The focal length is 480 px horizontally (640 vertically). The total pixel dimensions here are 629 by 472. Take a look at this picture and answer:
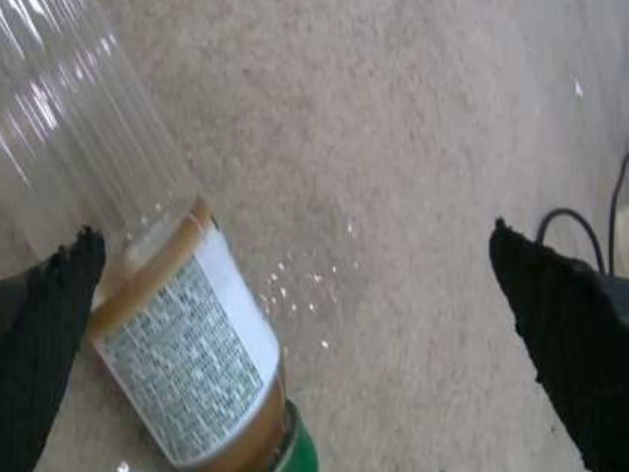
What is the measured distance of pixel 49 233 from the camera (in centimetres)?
16.4

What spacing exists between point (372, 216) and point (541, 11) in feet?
1.713

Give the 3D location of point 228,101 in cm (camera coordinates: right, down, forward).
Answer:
(-4.5, -5.2, 24.4)

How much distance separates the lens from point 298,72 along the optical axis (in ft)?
0.950

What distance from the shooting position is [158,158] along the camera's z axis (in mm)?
203

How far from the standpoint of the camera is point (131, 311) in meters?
0.145

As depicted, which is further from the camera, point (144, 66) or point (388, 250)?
point (388, 250)

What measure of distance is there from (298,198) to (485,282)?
23.1cm

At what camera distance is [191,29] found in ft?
0.762

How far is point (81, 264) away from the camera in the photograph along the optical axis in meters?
0.106

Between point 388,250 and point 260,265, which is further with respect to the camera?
point 388,250

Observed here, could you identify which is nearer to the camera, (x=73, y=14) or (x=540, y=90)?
(x=73, y=14)

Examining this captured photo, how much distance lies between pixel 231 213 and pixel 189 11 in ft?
0.257

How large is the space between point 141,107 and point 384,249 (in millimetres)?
184

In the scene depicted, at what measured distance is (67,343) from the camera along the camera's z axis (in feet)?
0.316

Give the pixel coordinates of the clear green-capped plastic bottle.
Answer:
(183,356)

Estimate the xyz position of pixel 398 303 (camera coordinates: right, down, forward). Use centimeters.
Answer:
(5.6, 3.5, 33.1)

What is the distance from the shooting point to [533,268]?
0.362 ft
